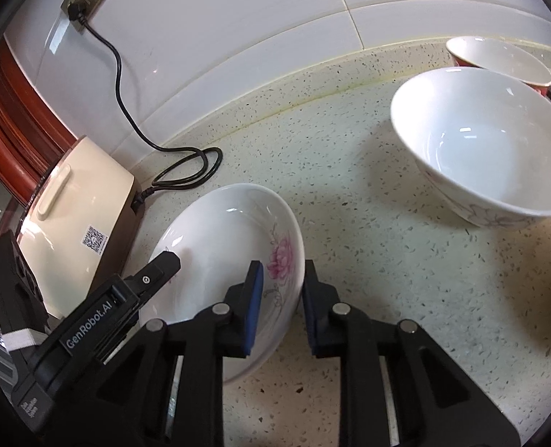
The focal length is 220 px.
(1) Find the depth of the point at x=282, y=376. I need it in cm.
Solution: 10.3
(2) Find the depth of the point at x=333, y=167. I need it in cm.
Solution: 16.6
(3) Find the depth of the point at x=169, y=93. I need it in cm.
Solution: 25.5
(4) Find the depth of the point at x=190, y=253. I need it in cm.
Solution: 18.5
